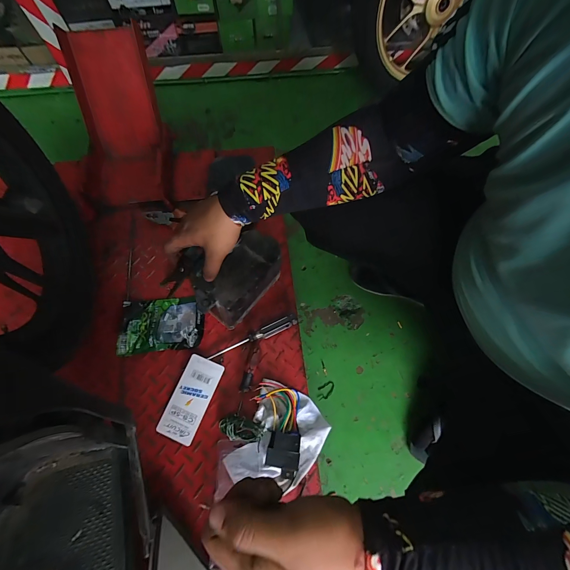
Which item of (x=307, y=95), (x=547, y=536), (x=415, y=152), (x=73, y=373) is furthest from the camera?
(x=307, y=95)

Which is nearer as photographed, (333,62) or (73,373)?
(73,373)

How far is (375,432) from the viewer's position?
0.647 meters

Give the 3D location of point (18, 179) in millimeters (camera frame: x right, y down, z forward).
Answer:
(-471, -187, 498)

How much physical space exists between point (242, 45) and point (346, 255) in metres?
0.815

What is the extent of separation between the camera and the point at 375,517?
0.230 m

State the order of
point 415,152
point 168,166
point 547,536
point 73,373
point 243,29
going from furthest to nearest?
point 243,29, point 168,166, point 73,373, point 415,152, point 547,536

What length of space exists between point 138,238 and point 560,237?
2.275 feet

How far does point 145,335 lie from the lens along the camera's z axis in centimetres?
55.5

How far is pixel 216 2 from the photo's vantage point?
0.837m

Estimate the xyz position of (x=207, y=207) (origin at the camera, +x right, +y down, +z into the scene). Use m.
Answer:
(-0.106, -0.107, 0.386)

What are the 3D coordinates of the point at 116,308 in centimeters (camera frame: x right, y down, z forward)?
(-36.0, 5.0, 60.1)

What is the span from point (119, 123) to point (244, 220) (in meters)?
0.562

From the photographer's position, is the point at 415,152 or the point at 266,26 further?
the point at 266,26

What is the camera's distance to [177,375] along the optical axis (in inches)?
21.29

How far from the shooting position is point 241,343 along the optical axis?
555 mm

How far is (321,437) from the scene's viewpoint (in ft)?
1.657

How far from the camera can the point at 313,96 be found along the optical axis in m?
1.066

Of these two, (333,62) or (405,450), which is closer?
(405,450)

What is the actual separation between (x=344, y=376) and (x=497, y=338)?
40.7cm

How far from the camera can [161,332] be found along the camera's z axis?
552 mm

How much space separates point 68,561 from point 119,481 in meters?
0.060

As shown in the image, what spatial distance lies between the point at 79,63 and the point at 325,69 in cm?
84.7
